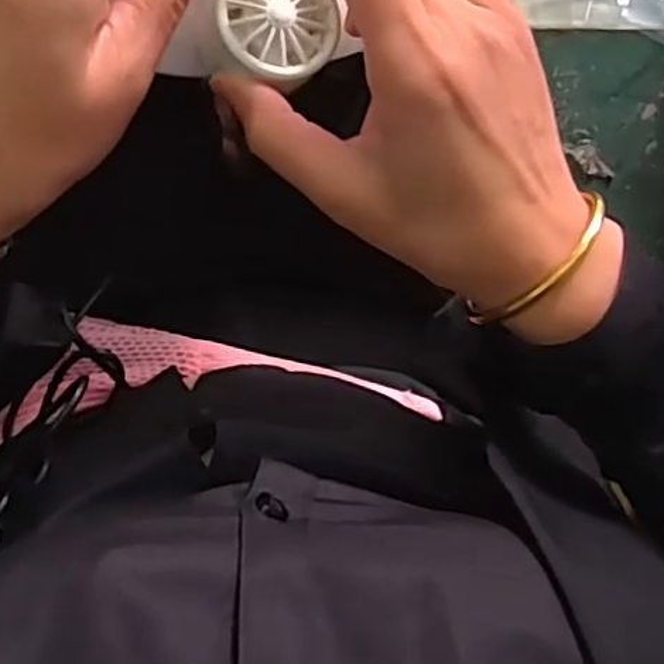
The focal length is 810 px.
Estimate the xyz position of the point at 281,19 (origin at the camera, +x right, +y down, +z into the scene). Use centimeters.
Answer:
(-1.8, -11.3, 27.9)

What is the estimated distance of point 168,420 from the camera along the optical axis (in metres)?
0.337

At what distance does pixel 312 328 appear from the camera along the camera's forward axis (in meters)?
0.390

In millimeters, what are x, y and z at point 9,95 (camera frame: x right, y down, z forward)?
(-92, -69, 231)

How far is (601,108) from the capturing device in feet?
3.533

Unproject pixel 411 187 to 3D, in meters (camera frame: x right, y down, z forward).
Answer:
(0.027, -0.049, 0.261)

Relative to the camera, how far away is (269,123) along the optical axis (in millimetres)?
277

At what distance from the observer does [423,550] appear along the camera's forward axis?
244mm

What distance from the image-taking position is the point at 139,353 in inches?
15.11

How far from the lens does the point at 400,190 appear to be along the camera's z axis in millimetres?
263

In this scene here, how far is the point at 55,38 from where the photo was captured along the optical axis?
0.225 metres

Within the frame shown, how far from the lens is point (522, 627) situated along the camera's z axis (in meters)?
0.229
